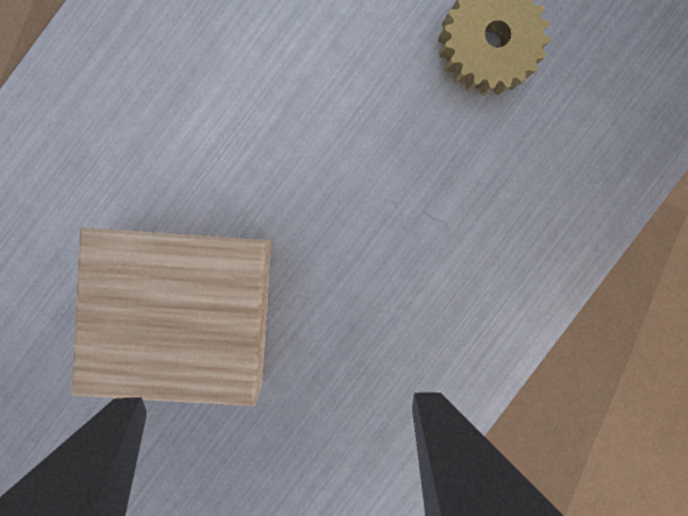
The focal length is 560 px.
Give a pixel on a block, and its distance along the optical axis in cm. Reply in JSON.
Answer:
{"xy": [170, 317], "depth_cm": 16.2}

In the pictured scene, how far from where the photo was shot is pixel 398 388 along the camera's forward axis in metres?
0.20

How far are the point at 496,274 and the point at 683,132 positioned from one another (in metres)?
0.08

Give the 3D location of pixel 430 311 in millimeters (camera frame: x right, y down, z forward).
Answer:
(30, 19, 196)

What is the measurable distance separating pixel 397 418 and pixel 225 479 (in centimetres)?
6.4

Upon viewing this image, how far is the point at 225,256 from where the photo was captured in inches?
6.38

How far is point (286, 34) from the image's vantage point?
0.622 feet

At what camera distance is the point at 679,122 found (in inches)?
7.85

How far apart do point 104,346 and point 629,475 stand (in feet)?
0.61

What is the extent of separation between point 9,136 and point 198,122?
0.06 m

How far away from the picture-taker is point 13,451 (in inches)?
7.40

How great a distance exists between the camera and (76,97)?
0.19 meters

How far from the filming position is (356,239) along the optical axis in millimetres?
193

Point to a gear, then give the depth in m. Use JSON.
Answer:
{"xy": [502, 21], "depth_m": 0.185}

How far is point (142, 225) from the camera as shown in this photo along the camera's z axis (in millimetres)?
188

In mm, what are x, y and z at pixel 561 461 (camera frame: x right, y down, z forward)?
(78, 73, 201)
